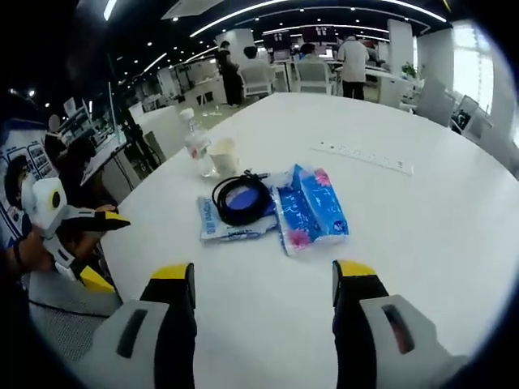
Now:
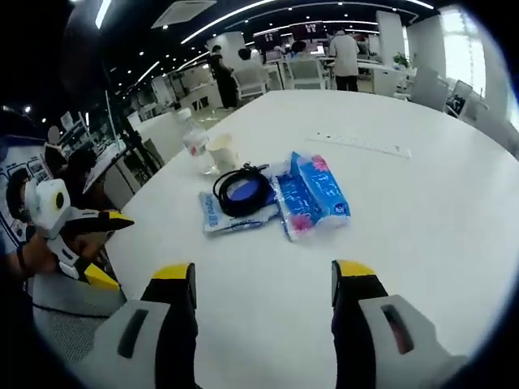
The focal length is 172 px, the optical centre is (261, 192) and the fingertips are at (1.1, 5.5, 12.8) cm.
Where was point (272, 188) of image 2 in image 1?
[272, 199]
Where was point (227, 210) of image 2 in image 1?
[225, 218]
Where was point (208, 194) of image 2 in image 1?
[206, 199]
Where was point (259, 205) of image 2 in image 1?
[257, 215]
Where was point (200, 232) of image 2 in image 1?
[197, 239]
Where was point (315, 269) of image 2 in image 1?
[311, 285]
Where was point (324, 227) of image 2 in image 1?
[322, 244]
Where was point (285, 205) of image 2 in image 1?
[284, 219]
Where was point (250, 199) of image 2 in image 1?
[249, 209]
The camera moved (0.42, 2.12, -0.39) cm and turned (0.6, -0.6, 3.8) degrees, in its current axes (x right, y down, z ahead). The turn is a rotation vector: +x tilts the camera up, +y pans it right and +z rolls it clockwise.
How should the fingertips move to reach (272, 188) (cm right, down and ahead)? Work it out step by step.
Same point in image 1: (272, 199)
Lens distortion: small
Corrected for the turn = (272, 199) rotated by (-0.6, 0.6, -3.8) degrees = (274, 200)
Disparity in y = 200 − 188 = 12 px
Pixels from centre = 200 − 192 = 8 px
Depth = (focal length × move down − pixels from centre × move ahead) / disparity = (172 × 2.12 − 8 × (-0.39)) / 12 = (364.64 − (-3.12)) / 12 = 367.76 / 12 = 30.6 cm
Right of the camera = (x − centre x) × depth / focal length = (272 − 261) × 30.6 / 172 = 2.0 cm
Down from the camera = (y − centre y) × depth / focal length = (188 − 192) × 30.6 / 172 = -0.7 cm
From the fingertips = (right, down, depth) − fingertips = (2.0, -0.7, 30.6) − (1.1, 5.5, 12.8) = (0.9, -6.2, 17.8) cm
Between the fingers? no
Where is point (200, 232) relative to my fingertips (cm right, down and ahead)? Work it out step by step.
Same point in image 1: (197, 239)
Lens distortion: small
Corrected for the turn = (197, 239) rotated by (-0.6, 0.6, -3.8) degrees = (202, 245)
Disparity in y = 245 − 232 = 13 px
Pixels from centre = 245 − 192 = 53 px
Depth = (focal length × move down − pixels from centre × move ahead) / disparity = (172 × 2.12 − 53 × (-0.39)) / 13 = (364.64 − (-20.67)) / 13 = 385.31 / 13 = 29.6 cm
Right of the camera ≈ -11.3 cm
Down from the camera ≈ 7.4 cm
From the fingertips = (right, down, depth) − fingertips = (-11.3, 7.4, 29.6) − (1.1, 5.5, 12.8) = (-12.4, 1.9, 16.8) cm
Between the fingers? no
